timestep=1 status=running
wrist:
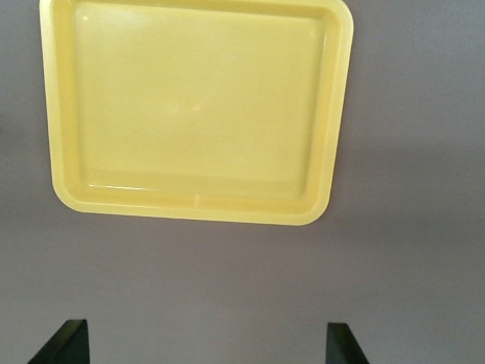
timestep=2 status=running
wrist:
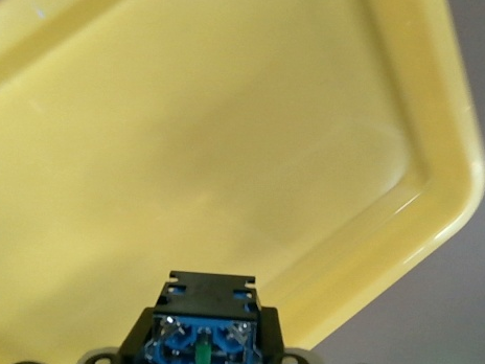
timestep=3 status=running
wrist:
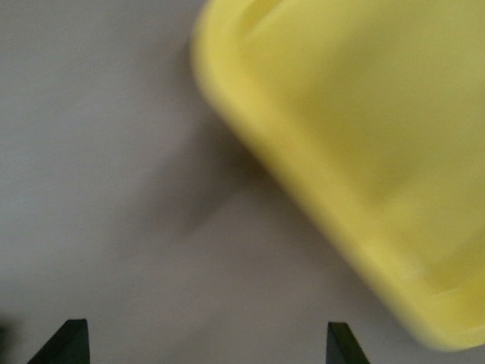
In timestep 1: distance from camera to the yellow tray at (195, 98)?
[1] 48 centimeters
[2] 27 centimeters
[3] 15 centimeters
1
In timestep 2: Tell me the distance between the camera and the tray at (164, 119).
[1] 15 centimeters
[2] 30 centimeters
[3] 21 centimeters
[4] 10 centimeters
3
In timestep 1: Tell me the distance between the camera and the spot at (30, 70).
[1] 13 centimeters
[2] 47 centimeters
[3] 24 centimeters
2
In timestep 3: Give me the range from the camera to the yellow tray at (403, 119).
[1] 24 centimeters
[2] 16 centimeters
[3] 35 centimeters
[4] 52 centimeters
1
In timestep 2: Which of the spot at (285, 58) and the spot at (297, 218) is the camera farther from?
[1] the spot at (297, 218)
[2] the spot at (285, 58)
1
